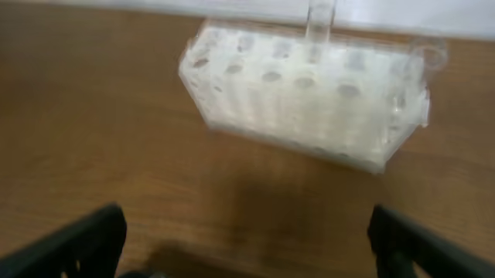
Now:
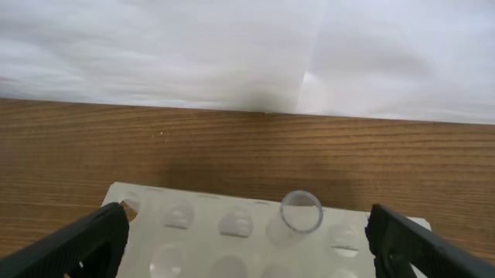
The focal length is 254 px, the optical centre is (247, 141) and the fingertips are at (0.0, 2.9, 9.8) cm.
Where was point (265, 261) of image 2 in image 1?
[298, 67]
